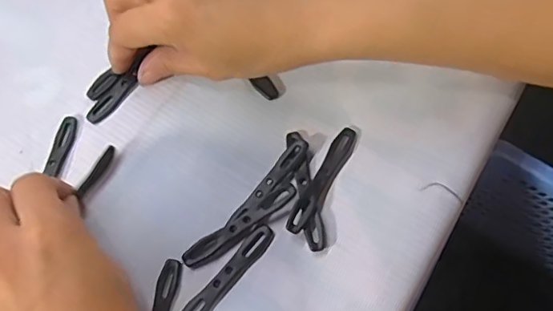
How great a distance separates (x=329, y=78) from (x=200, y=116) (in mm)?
81

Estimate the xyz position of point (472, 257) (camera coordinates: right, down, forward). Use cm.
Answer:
(15.6, 8.1, 41.2)

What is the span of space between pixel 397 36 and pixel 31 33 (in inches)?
9.24

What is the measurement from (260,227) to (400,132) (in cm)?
9.6

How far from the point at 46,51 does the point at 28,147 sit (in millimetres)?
67

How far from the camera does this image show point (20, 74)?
32.4 cm

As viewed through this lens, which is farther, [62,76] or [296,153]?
[62,76]

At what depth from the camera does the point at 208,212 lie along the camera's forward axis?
283mm

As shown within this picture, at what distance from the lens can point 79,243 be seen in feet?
0.732

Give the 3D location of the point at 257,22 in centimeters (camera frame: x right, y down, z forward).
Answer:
(-0.9, -6.4, 25.1)

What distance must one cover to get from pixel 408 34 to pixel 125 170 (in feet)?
0.557

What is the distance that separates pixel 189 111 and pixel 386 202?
126mm

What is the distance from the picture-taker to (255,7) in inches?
9.82

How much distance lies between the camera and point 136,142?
30.1 cm

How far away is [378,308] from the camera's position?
260 mm

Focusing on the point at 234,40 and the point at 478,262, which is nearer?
the point at 234,40

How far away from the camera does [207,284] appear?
26.4cm

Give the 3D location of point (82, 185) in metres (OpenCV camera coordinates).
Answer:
(-0.108, 0.017, 0.289)

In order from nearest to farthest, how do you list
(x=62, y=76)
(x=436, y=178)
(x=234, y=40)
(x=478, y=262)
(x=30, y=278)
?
(x=30, y=278)
(x=234, y=40)
(x=436, y=178)
(x=62, y=76)
(x=478, y=262)

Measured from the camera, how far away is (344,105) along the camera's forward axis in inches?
11.95

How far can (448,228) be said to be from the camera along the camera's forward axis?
0.910 feet

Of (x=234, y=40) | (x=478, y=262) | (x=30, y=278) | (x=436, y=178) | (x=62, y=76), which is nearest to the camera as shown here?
(x=30, y=278)

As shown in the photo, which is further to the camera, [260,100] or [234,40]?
[260,100]
